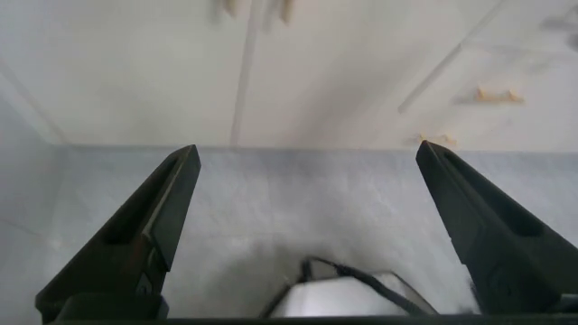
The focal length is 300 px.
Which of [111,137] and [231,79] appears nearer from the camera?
[231,79]

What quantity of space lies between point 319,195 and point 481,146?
60.4 centimetres

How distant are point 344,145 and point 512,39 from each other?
44.9cm

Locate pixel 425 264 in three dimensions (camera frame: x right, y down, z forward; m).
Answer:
(0.439, 0.311, 0.924)

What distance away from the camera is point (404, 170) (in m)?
1.046

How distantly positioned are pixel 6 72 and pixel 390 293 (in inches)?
31.86

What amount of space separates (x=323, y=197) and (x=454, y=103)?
44.7 centimetres

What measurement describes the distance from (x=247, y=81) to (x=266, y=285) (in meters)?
0.530

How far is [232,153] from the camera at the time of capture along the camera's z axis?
2.968 ft

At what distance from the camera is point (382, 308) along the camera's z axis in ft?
1.953

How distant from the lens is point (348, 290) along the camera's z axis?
588 millimetres

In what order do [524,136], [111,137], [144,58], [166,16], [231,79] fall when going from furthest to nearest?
[524,136] > [111,137] > [231,79] > [144,58] > [166,16]

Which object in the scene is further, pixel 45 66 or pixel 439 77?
pixel 439 77

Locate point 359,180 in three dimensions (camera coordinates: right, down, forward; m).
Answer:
(0.242, 0.046, 0.986)

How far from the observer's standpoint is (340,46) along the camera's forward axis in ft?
1.665

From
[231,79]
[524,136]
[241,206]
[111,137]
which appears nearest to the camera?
[231,79]

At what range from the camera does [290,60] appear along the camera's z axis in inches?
20.72

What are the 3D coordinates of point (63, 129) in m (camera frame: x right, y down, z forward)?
(-0.491, -0.081, 0.630)

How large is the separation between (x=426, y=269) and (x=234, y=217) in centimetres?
62.6

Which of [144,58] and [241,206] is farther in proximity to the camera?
[241,206]

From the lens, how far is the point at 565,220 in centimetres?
118.9

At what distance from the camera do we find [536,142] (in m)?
1.045

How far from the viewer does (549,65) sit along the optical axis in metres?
0.636
